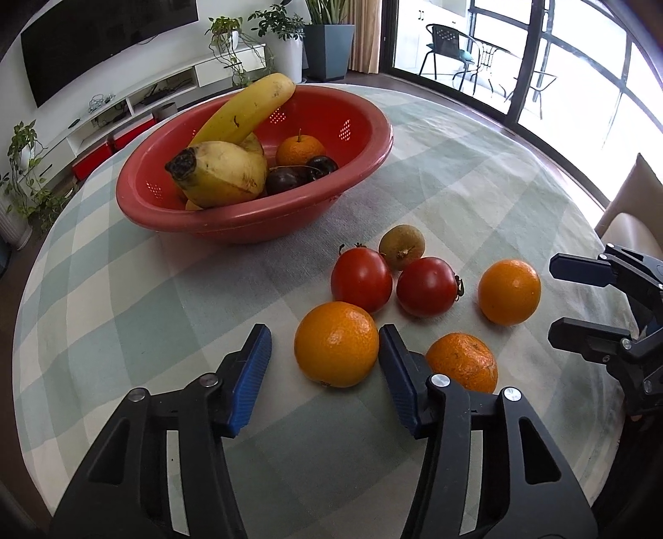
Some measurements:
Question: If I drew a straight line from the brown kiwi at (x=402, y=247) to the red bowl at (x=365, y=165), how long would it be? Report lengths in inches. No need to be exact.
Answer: 2 in

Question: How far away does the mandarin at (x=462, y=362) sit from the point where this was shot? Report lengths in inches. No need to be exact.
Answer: 3 in

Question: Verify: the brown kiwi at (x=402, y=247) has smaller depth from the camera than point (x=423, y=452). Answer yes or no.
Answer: No

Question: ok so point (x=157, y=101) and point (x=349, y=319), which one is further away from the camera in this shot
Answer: Point (x=157, y=101)

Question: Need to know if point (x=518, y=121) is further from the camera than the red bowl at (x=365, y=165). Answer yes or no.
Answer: Yes

